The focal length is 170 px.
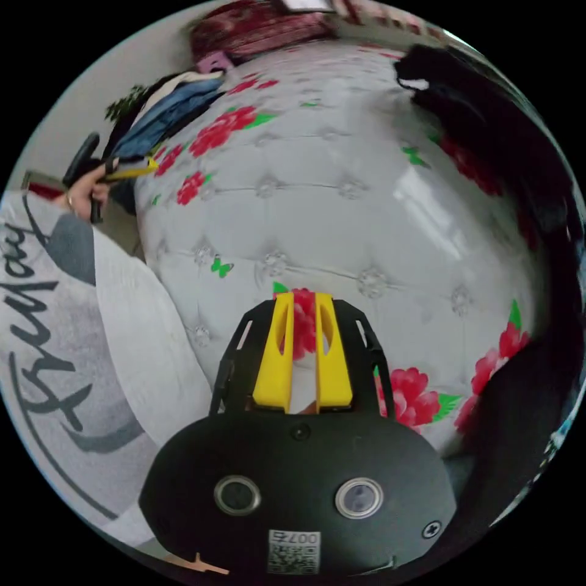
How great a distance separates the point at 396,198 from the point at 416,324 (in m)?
0.136

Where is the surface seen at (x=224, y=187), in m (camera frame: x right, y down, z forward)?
(-0.102, -0.165, 0.208)

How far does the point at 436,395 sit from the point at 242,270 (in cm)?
26.3

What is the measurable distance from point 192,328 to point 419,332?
27.0 centimetres

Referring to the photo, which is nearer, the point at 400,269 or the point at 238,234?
the point at 400,269

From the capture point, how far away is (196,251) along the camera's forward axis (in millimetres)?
212

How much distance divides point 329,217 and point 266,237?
7.3cm

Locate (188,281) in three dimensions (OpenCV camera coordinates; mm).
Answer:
(-148, -27, 212)

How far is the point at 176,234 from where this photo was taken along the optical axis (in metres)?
0.229

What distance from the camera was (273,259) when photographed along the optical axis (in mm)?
181

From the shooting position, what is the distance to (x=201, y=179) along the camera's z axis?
22.6cm

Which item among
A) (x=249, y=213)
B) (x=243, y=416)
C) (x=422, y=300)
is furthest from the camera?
(x=249, y=213)

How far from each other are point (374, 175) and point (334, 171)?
47 millimetres

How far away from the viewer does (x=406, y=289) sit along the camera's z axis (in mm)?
146

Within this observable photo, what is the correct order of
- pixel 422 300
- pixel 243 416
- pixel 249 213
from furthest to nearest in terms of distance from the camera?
pixel 249 213 > pixel 422 300 > pixel 243 416

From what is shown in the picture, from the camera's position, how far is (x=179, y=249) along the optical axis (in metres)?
0.223

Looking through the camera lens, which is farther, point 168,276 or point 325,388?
point 168,276

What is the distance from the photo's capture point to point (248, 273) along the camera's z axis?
0.188 meters

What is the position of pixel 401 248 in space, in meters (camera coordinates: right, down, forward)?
(0.107, -0.053, 0.148)

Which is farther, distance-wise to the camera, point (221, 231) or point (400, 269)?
point (221, 231)

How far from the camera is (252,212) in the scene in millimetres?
192

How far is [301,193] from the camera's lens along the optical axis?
17.7cm

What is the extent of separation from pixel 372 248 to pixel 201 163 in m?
0.332
